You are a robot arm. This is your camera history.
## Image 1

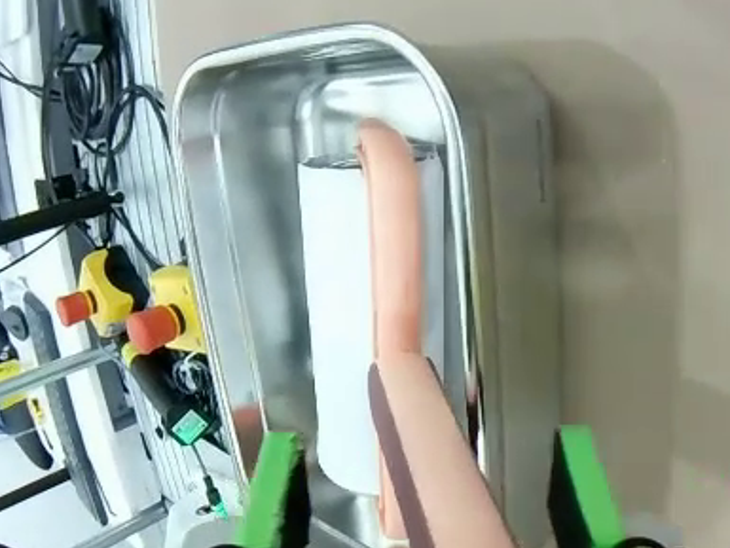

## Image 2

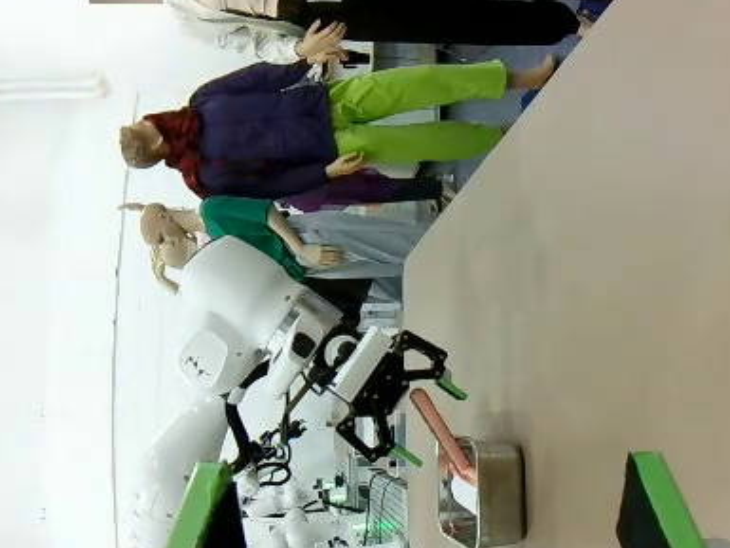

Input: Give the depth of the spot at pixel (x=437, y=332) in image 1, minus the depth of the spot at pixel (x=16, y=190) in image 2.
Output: -4655 mm
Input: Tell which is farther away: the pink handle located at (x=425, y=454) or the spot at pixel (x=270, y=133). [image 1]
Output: The spot at pixel (x=270, y=133)
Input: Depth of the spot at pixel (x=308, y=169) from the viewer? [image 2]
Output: 2659 mm
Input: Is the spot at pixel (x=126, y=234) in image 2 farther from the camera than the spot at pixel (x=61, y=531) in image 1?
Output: Yes
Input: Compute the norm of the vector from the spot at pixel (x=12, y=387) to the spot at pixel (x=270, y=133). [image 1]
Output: 768 mm
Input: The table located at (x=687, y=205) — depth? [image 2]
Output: 420 mm
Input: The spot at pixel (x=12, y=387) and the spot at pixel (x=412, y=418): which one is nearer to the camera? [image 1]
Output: The spot at pixel (x=412, y=418)
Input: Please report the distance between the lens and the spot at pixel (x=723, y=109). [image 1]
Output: 150 mm
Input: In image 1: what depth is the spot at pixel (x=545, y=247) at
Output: 188 mm
